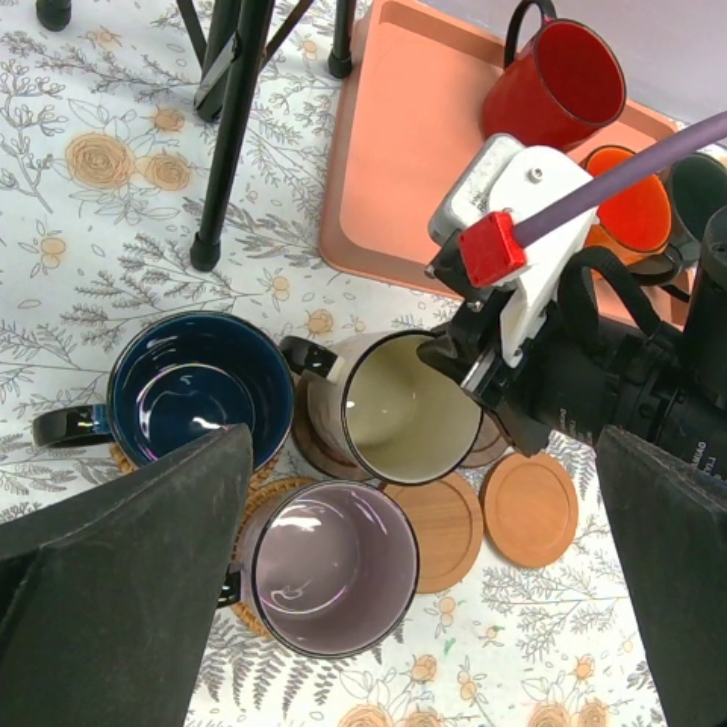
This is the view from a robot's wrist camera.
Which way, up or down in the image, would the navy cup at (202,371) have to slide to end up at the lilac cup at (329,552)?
down
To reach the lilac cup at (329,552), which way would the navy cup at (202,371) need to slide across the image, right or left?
right
